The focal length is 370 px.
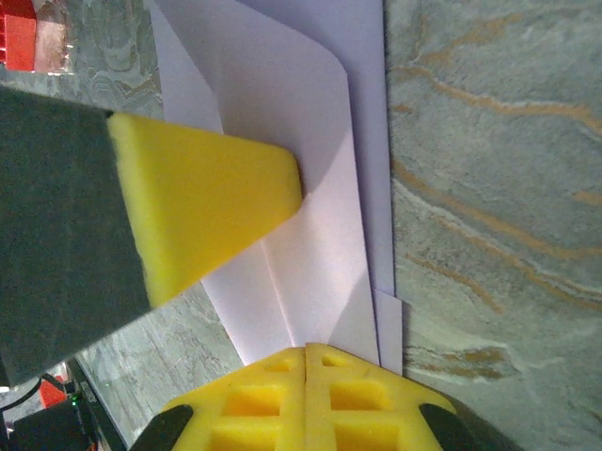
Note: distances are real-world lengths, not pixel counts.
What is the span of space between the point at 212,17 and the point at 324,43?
4.2cm

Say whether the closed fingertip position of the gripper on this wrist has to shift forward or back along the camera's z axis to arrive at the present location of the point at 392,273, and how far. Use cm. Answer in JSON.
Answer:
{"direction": "back", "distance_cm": 2.0}

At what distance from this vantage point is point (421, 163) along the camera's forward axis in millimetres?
65

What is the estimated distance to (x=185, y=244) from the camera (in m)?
0.068

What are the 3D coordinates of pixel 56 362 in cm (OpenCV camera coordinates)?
(-4.6, 2.6, 6.9)

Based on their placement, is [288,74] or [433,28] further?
[288,74]

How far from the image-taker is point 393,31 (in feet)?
0.211

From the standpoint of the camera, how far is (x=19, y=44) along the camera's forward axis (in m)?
0.288

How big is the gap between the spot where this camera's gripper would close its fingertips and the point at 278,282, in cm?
2.2

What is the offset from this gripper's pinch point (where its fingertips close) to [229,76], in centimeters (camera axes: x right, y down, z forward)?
(-2.1, -7.6, 0.5)

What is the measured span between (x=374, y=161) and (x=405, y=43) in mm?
21

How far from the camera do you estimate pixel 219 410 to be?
65 millimetres

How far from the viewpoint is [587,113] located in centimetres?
4.6

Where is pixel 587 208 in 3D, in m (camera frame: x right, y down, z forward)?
(0.038, -0.002, 0.048)

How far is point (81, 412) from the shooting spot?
14.63 inches

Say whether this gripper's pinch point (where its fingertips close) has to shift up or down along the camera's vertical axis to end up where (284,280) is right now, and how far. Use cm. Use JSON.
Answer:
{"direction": "up", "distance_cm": 2.1}

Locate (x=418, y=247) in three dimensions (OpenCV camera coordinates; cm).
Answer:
(2.1, 0.4, 6.8)

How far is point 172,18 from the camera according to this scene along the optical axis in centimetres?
11.8

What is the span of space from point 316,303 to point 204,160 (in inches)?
1.71

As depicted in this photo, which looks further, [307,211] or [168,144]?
[307,211]

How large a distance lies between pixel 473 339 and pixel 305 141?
0.052 metres

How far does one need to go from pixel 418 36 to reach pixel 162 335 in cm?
17.9

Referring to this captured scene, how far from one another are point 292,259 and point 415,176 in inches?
1.58

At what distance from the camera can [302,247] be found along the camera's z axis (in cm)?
9.0
